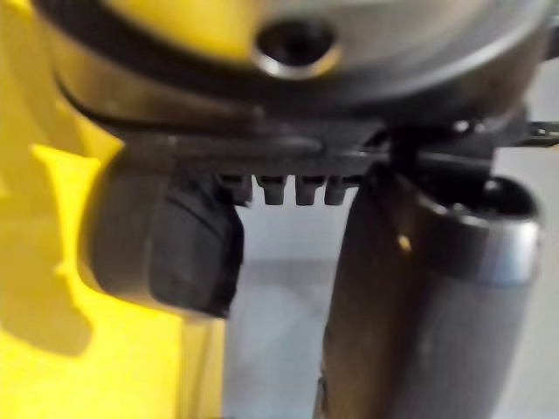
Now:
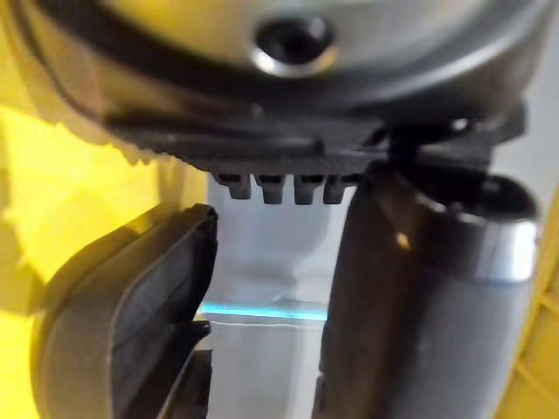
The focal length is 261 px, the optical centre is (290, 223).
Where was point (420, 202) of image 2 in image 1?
on the gripper
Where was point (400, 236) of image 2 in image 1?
on the gripper
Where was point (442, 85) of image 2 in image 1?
on the gripper
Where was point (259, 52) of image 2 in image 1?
moved
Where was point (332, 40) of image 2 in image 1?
on the gripper
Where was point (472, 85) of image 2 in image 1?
on the gripper
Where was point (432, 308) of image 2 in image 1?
on the gripper
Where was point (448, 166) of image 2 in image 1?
on the gripper
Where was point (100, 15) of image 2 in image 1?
on the gripper
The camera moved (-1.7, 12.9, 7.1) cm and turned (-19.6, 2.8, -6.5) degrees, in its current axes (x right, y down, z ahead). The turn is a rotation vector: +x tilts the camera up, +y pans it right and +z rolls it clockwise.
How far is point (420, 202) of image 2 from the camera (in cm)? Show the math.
In image 1: it moves with the camera, so can't triangulate
Depth ≈ 4.4 cm
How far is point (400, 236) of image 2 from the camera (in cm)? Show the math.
In image 1: it moves with the camera, so can't triangulate
Depth ≈ 4.9 cm
